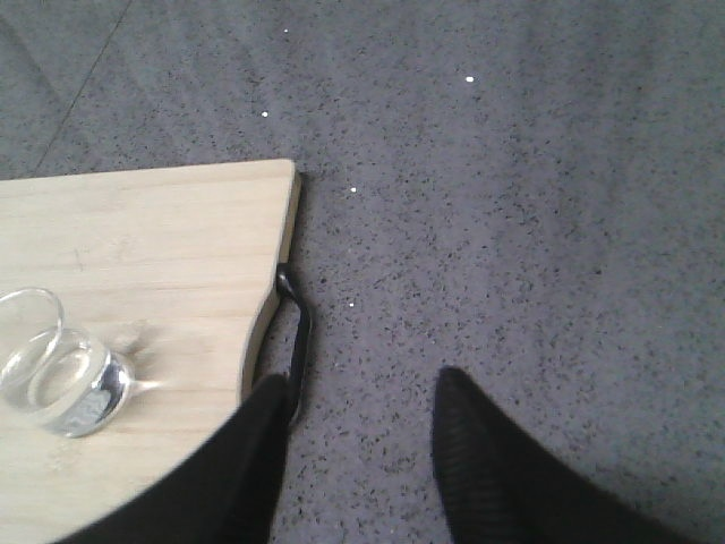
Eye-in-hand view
Locate a black strap handle and estimate the distance from the camera (inches). -> <303, 338>, 11 in
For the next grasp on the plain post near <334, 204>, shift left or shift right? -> Plain post not found
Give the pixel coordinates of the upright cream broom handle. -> Not visible
